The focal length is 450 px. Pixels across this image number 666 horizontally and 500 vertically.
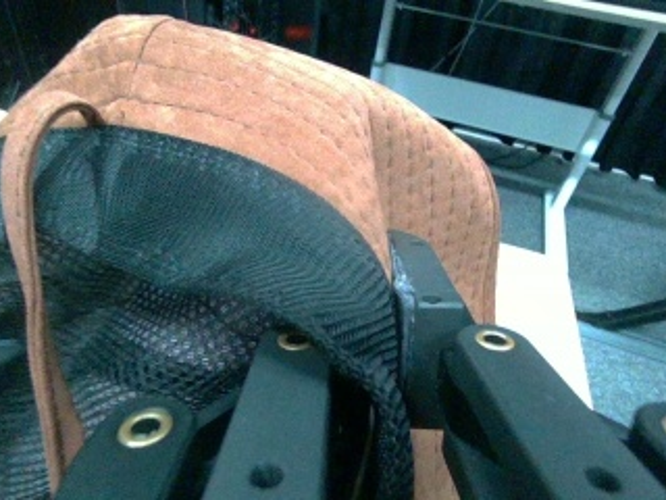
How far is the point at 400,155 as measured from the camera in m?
0.16

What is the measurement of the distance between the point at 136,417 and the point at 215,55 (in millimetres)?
98

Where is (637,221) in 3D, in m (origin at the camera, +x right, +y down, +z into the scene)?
(1.157, -0.107, 1.730)

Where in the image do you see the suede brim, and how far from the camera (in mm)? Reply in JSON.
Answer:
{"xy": [300, 115], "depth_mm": 115}

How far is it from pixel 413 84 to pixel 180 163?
168.3cm

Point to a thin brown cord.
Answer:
(30, 271)

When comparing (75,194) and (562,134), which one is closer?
(75,194)

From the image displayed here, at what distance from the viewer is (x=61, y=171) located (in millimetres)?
89

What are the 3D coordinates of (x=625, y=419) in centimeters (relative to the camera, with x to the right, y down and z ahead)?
(66.7, 38.7, 103.9)

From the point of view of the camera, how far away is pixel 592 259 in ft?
4.93

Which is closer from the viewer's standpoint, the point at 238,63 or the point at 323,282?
the point at 323,282

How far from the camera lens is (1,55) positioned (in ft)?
4.41

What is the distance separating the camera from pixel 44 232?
8.5 centimetres

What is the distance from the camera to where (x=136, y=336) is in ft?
0.29

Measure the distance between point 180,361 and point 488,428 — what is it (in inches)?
2.24

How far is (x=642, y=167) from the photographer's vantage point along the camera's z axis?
1.95 m

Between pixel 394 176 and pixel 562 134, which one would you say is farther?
pixel 562 134

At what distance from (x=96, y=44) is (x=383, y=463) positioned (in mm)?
132

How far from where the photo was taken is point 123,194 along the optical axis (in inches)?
3.46
